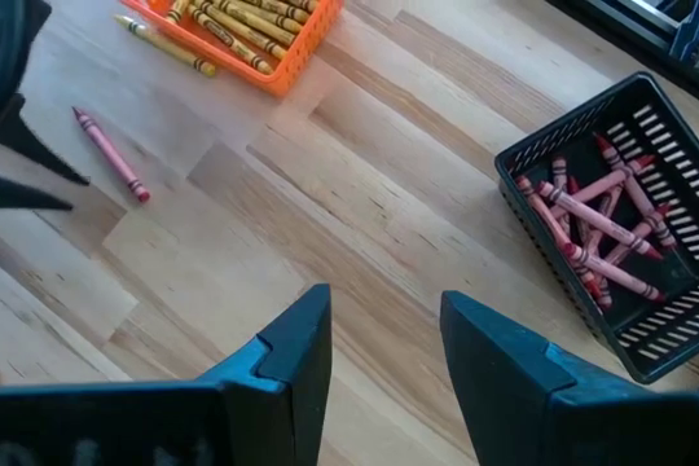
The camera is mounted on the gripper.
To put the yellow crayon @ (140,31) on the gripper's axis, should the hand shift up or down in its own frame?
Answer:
up
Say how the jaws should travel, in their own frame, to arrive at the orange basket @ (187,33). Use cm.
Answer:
left: 12.9 cm; up: 8.5 cm; forward: 22.5 cm
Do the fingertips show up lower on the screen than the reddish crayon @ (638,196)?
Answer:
yes
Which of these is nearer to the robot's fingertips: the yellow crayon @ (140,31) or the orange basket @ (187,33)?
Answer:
the orange basket
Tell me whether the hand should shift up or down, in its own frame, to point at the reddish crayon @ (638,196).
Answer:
down
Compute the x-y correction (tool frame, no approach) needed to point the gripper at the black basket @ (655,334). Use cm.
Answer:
right: 17.8 cm; down: 9.6 cm
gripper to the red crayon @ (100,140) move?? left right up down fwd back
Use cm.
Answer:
left: 20.2 cm; up: 1.2 cm; forward: 21.9 cm
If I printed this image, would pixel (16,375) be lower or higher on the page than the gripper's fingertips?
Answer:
lower
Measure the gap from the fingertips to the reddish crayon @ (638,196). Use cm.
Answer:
25.8 cm
